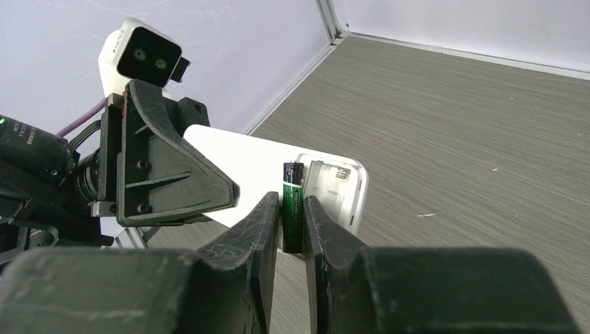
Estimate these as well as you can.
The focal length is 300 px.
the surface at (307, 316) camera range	433 millimetres
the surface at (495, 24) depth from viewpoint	541 millimetres
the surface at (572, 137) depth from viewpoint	431 millimetres
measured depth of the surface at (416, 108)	570 millimetres
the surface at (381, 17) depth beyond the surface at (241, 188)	540 millimetres
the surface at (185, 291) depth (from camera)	36 millimetres
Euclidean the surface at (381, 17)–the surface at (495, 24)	248 millimetres
